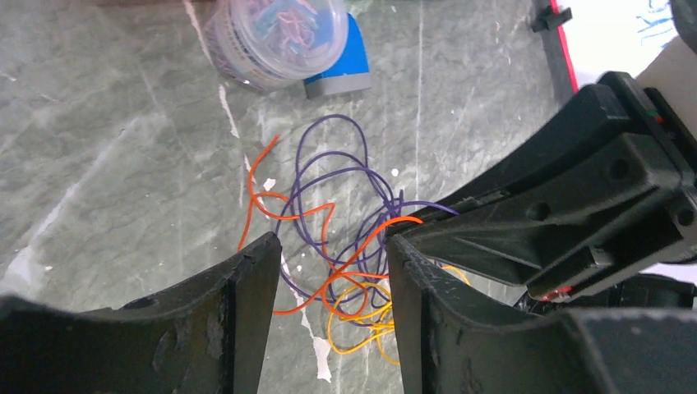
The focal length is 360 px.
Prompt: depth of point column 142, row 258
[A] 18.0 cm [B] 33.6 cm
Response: [A] 18.0 cm

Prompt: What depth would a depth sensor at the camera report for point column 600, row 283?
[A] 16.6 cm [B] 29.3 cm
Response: [A] 16.6 cm

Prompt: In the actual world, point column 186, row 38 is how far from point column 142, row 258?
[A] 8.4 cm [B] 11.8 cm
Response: [B] 11.8 cm

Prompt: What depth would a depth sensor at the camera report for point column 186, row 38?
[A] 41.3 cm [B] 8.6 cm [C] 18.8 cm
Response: [C] 18.8 cm

